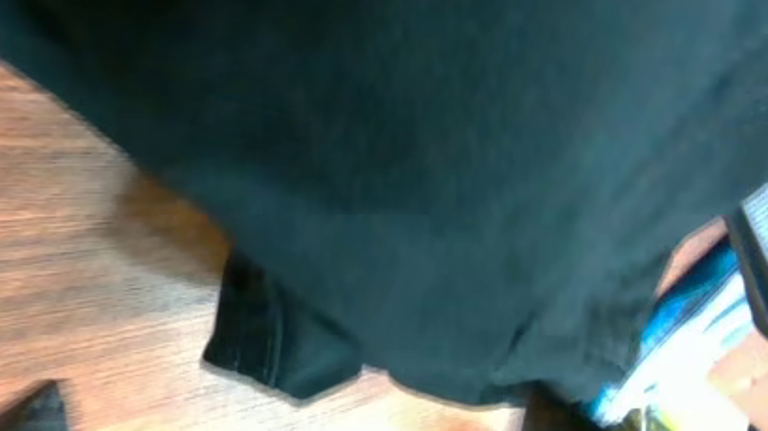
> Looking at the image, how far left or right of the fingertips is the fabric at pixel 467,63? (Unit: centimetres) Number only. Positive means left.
-2.9
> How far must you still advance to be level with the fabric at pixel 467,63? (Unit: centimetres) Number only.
3.0
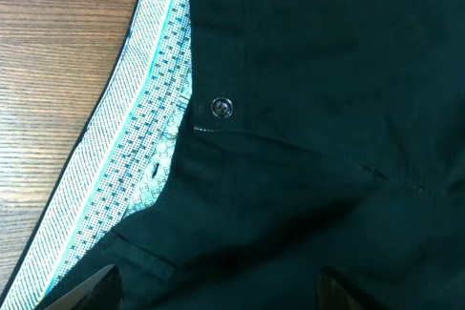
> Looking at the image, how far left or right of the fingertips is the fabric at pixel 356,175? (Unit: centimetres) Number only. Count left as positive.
-10.5
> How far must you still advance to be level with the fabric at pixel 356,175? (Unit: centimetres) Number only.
14.4
